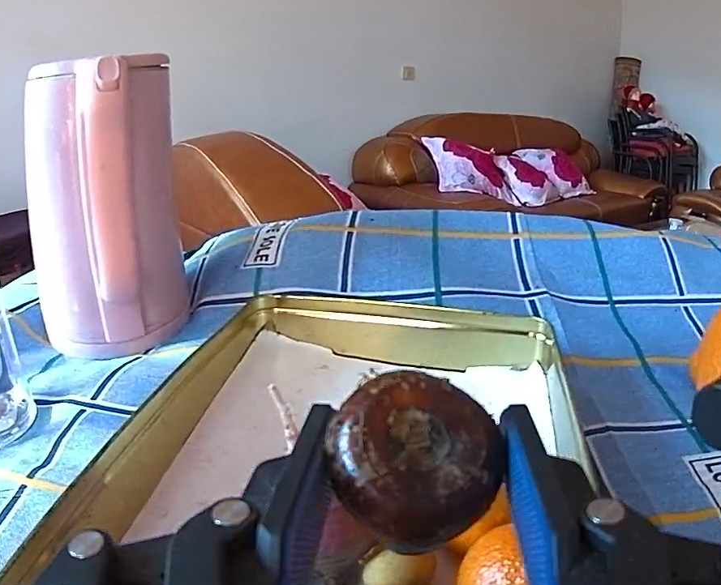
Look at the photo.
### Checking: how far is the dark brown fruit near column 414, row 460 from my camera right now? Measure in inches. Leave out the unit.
3.8

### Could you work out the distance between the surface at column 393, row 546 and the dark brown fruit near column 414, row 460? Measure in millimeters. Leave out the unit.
22

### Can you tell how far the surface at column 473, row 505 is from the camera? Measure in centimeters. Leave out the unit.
9.5

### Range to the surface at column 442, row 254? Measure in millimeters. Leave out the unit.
435

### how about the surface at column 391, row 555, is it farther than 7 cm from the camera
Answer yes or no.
yes

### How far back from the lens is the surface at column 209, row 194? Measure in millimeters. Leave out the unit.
1345

